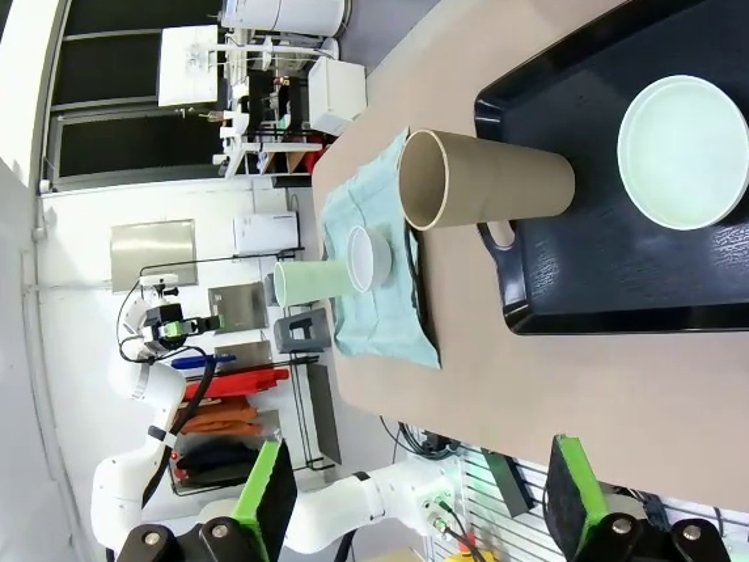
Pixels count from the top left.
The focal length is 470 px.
Tell me the move, in the camera's own directions (left/right, up/down, forward/back), that brings the white bowl at (685,148) to where the tall tan-brown tapered cup at (457,181) is. Round it.
=> left: 16 cm, down: 2 cm, forward: 7 cm
Which way along the image's horizontal axis does the white bowl at (685,148) need to go to meet the cloth at (376,322)? Reply with left or right.
=> left
Horizontal direction for moving the cloth at (376,322) to the black handled plastic tray at (597,267)? (left/right)
=> right
